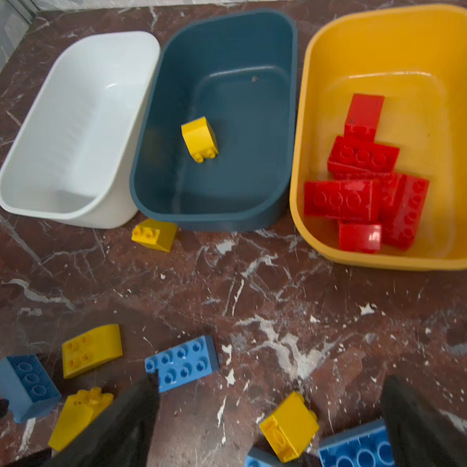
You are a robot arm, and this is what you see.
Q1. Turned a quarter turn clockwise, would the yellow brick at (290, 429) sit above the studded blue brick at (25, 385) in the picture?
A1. No

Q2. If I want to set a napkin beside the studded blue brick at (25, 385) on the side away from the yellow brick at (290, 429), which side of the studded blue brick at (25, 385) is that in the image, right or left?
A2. Left

